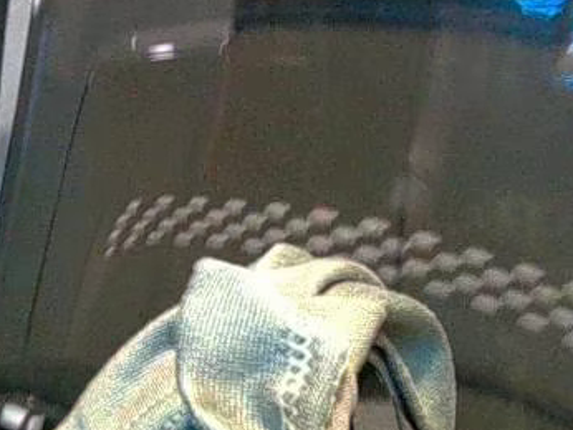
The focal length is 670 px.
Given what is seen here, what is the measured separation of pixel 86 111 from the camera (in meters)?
0.39

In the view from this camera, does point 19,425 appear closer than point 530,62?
No

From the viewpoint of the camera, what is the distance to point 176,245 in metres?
0.36

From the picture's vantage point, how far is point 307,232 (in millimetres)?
327

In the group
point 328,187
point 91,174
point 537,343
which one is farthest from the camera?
point 91,174

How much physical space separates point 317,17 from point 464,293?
0.502 ft

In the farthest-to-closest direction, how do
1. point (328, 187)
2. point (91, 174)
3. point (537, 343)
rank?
point (91, 174)
point (328, 187)
point (537, 343)

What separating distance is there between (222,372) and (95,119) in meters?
0.33

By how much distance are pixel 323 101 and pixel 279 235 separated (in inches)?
2.70

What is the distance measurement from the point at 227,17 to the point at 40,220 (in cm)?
15.7

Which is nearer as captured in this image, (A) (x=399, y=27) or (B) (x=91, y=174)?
(A) (x=399, y=27)

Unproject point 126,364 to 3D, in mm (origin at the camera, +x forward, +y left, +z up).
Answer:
(98, 24, -23)

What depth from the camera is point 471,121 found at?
308 mm

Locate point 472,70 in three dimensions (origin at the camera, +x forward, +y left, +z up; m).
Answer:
(0.312, -0.081, 0.063)

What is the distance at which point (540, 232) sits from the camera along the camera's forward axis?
287 millimetres

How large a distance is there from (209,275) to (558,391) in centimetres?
23.9

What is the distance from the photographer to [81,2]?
400mm

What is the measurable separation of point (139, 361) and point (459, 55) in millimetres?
258

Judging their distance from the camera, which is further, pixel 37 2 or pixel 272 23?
pixel 37 2

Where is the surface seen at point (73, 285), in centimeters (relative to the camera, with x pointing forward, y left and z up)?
(37.4, 12.3, -4.0)

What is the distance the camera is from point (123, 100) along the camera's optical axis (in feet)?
1.25

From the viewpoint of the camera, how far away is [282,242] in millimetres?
332

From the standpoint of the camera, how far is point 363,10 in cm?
33.5
